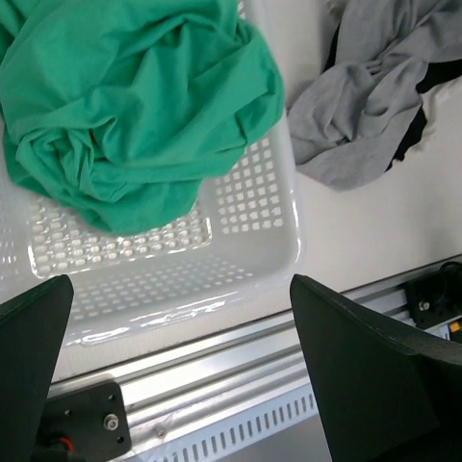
Vertical direction of the white basket near (236, 247) from the green cloth near (129, 100) in the frame: down
To reach the white basket near (236, 247), the green cloth near (129, 100) would have to move horizontally in the image, toward the right.
